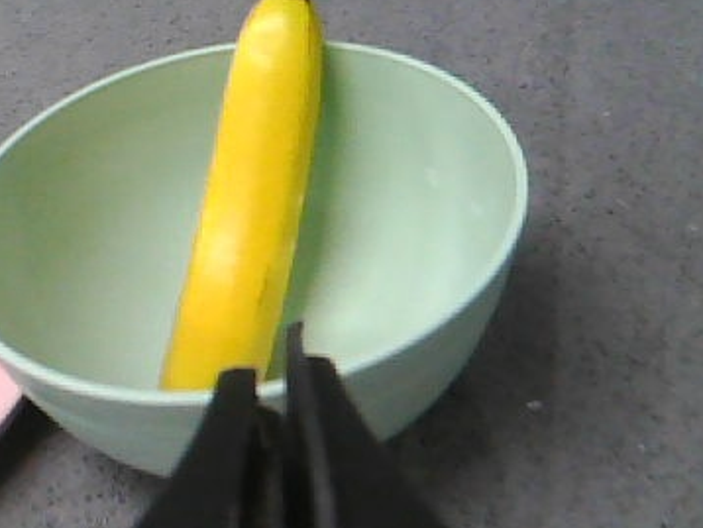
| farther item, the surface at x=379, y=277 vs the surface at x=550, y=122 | The surface at x=550, y=122. |
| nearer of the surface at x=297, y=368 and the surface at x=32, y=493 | The surface at x=297, y=368. |
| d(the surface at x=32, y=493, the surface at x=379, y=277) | 15.7 centimetres. |
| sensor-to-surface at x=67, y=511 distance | 35.3 centimetres. |
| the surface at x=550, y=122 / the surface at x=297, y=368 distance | 41.8 centimetres. |
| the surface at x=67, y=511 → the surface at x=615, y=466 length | 19.4 centimetres. |
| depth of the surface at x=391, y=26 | 60.2 centimetres. |
